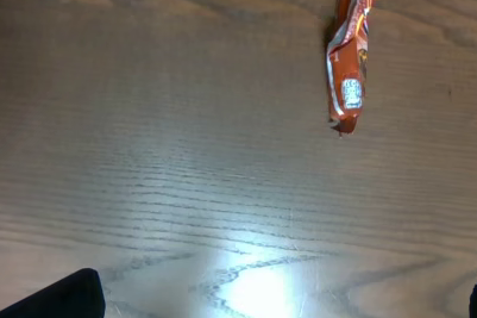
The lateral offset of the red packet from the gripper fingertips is 36mm right.
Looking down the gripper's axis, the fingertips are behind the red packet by 186mm.
